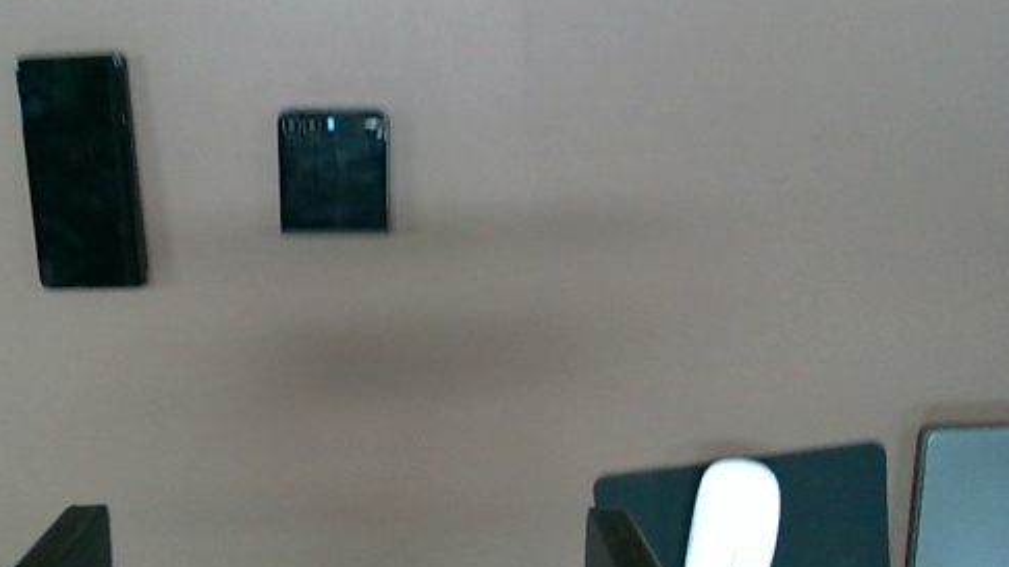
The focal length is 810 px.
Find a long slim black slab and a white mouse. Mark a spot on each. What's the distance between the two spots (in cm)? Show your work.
Long slim black slab: pixel (82, 171), depth ≈ 53.8 cm
White mouse: pixel (733, 528), depth ≈ 56.3 cm
Offset in the image plane ≈ 51.3 cm
Depth offset = 56.3 - 53.8 = 2.5 cm
Distance = sqrt(offset in the image plane^2 + depth offset^2) = sqrt(51.3^2 + 2.5^2) = 51.4 cm
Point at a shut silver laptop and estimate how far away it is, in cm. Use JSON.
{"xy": [987, 559], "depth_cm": 56.5}
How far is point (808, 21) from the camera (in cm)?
50.3
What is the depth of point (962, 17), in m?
0.499
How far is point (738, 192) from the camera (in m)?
0.528
